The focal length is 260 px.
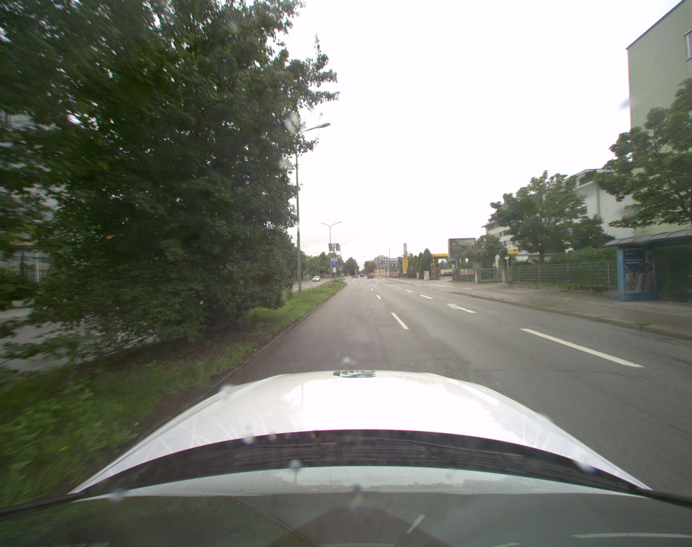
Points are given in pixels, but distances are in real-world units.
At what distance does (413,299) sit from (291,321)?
405 inches

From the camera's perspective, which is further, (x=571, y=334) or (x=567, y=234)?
(x=567, y=234)

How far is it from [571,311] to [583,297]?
478cm

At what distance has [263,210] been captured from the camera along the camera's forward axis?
5.12m

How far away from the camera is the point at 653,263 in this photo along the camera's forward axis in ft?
35.1

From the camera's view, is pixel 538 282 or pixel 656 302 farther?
pixel 538 282

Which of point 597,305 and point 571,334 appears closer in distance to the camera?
point 571,334

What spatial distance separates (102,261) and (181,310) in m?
1.22

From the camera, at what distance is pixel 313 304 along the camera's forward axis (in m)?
11.7

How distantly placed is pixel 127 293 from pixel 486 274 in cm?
3211

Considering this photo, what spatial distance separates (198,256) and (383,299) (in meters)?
12.7

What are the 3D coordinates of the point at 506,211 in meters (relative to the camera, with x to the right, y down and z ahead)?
(11.12, -4.26, 18.49)

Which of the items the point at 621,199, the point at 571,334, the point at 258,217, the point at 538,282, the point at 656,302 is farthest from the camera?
the point at 538,282

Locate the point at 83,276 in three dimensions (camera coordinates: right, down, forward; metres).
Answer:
(-4.27, 0.07, 4.13)

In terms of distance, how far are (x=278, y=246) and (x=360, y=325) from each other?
3276mm

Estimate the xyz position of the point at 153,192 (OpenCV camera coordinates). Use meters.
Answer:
(-2.85, -1.13, 3.74)

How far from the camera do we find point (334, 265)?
4010cm

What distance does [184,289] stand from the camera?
409 cm

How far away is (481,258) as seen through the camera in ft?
106

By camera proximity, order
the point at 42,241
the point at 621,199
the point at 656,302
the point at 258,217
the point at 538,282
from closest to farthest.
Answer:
the point at 42,241, the point at 258,217, the point at 656,302, the point at 621,199, the point at 538,282

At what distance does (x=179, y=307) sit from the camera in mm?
4115

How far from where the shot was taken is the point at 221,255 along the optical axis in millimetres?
5039

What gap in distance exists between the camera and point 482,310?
11.1m
